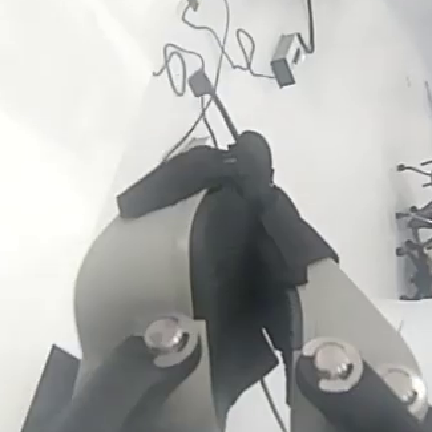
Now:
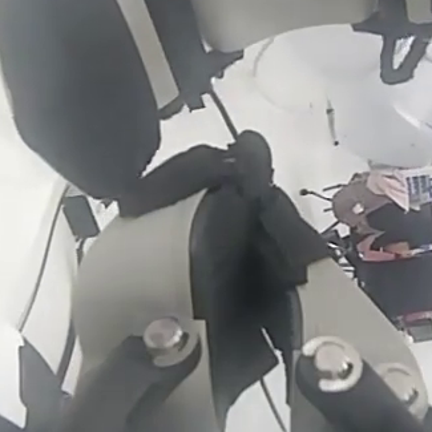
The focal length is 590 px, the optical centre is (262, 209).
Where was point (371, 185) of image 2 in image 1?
out of view
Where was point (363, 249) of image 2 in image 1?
out of view
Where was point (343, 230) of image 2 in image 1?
out of view
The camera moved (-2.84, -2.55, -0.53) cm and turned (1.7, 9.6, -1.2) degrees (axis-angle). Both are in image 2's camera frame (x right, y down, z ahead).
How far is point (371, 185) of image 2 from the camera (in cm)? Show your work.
Same point in image 1: out of view, so can't triangulate
Depth by eye ≈ 408.2 cm
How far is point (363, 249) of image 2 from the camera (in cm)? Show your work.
Same point in image 1: out of view, so can't triangulate
Depth by eye ≈ 407.9 cm
